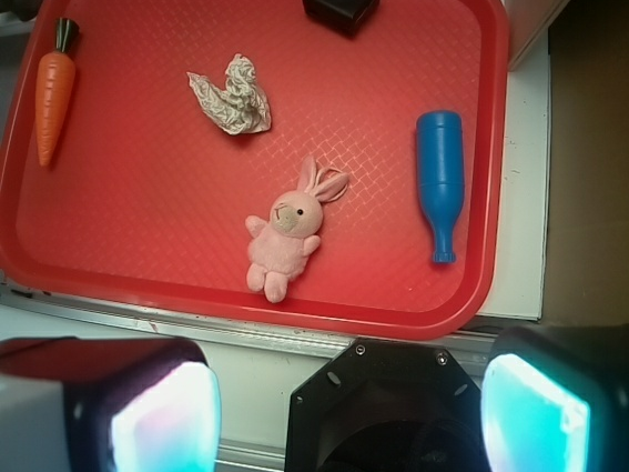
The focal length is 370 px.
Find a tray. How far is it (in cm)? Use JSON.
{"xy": [133, 270], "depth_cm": 29.1}
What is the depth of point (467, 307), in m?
0.27
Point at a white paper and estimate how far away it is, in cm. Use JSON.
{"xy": [233, 94], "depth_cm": 26.1}
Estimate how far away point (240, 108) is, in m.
0.27
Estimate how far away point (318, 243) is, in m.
0.27
